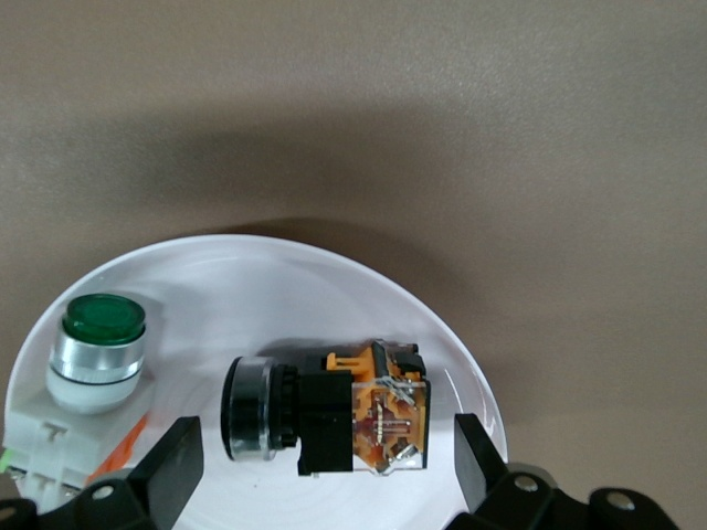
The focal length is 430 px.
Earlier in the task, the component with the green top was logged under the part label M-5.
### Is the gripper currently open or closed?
It is open.

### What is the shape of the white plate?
Round.

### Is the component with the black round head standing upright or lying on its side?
It is lying on its side.

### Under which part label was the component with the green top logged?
It was logged under the part label M-5.

